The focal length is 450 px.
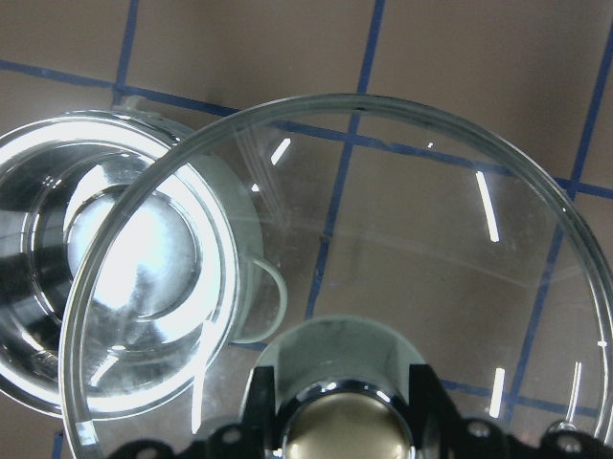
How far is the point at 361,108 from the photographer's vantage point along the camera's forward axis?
193mm

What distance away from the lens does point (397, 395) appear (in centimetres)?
14.2

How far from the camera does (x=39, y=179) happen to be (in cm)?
38.3

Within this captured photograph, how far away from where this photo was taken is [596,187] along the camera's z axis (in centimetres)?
45.7

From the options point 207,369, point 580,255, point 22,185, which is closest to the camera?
point 580,255

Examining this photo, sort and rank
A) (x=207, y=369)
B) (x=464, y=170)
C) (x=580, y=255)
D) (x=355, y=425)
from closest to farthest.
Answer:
(x=355, y=425) < (x=580, y=255) < (x=207, y=369) < (x=464, y=170)

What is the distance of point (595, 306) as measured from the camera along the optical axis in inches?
7.59

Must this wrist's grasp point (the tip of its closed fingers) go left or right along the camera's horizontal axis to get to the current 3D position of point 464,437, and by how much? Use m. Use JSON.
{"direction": "right", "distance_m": 0.026}

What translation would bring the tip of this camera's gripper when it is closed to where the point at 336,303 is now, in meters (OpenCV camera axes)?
(0.018, 0.022, 0.315)

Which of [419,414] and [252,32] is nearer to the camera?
[419,414]

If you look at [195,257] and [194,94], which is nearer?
[195,257]

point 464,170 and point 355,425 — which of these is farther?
point 464,170

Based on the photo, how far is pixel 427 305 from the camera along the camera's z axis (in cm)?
47.4

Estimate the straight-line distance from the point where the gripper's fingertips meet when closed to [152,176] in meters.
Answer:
0.119

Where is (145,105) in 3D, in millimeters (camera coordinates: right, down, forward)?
(-167, -127, 456)

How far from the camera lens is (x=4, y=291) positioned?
0.396m

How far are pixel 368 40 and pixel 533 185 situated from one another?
30.7 centimetres

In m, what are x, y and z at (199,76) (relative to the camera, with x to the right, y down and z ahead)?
(-0.110, -0.156, 0.452)

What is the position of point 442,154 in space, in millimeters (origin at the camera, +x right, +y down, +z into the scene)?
(131, -74, 436)

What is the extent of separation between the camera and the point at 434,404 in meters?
0.127

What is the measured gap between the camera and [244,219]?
0.383 metres

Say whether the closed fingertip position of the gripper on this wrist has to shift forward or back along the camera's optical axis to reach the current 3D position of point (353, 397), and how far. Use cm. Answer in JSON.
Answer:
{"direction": "back", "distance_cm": 2.2}

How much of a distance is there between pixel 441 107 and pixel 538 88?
0.099 metres

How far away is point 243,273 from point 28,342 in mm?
205

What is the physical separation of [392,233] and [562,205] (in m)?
0.269

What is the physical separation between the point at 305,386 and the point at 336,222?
321mm

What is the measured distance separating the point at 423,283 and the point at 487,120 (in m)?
0.179
